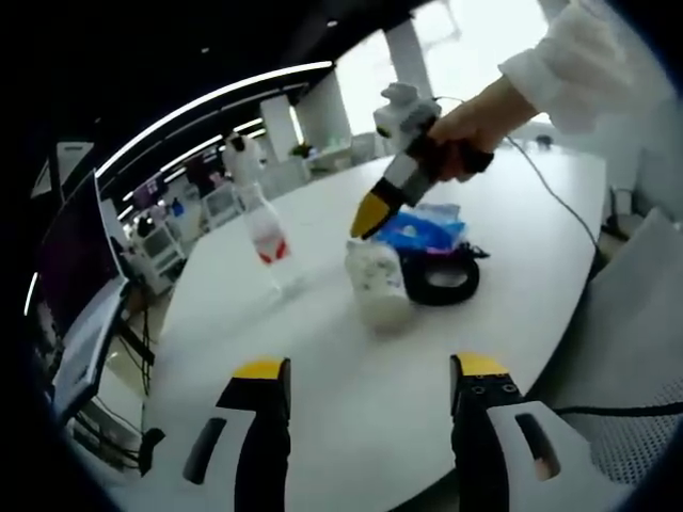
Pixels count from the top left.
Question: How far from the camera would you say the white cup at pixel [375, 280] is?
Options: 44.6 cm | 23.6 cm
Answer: 23.6 cm

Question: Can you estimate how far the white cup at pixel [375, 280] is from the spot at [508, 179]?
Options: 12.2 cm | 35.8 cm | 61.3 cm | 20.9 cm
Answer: 61.3 cm

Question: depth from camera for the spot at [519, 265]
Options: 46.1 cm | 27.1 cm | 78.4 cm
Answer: 27.1 cm

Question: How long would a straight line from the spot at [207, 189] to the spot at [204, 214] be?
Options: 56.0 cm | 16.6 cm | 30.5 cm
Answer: 30.5 cm

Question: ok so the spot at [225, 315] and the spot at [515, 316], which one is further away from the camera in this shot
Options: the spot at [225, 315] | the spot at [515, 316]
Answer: the spot at [225, 315]

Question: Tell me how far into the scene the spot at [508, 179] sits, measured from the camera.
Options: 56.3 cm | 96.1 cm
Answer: 56.3 cm

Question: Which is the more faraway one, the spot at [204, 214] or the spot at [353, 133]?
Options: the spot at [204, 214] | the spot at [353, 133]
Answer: the spot at [353, 133]

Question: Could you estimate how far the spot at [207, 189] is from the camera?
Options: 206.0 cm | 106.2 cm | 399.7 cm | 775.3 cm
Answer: 206.0 cm

